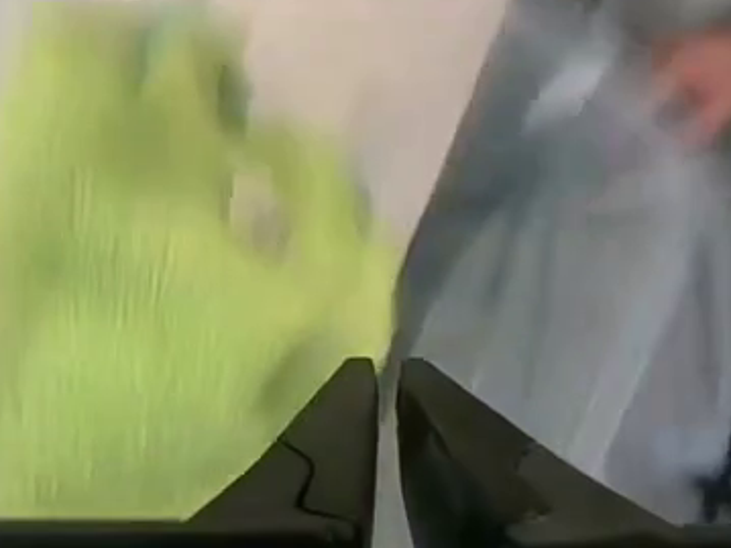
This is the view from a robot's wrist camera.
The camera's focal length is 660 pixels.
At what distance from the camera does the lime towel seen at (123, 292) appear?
~8.1 inches
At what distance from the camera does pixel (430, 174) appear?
~12.7 inches
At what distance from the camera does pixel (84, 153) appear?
~8.0 inches
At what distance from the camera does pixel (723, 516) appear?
~18.8 inches
